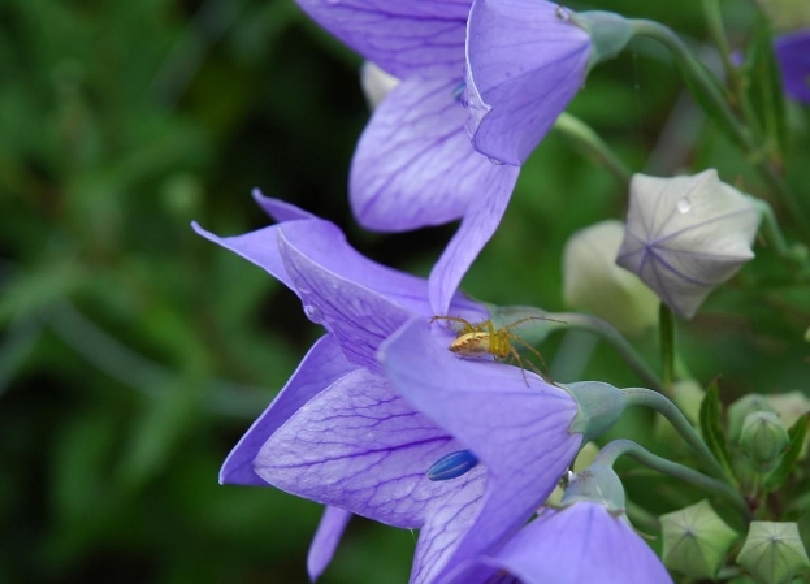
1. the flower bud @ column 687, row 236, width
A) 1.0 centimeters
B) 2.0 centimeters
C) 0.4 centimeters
B
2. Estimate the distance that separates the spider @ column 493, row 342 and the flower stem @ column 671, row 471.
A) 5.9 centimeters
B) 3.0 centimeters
B
